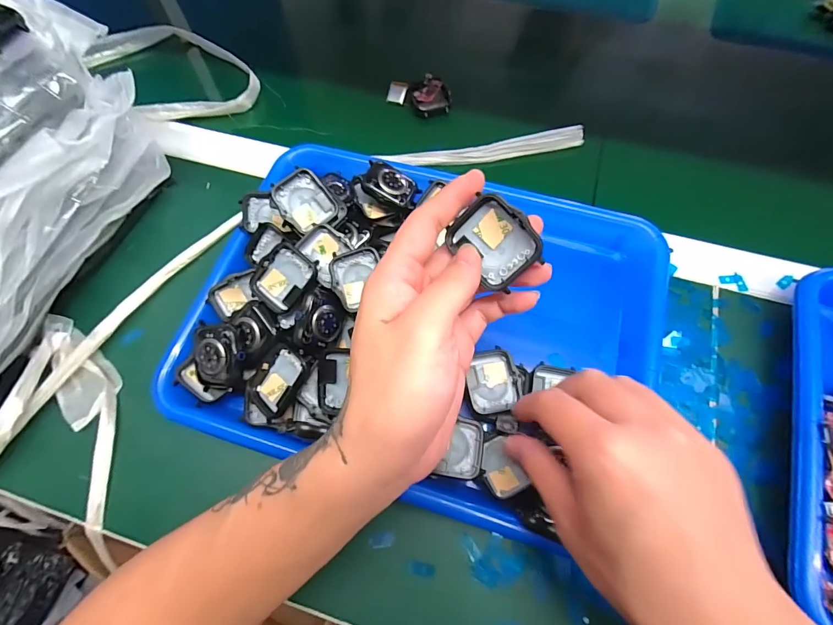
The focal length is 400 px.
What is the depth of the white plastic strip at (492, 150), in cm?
38.2
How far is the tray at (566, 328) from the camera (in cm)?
28.9
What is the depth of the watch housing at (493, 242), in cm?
20.8
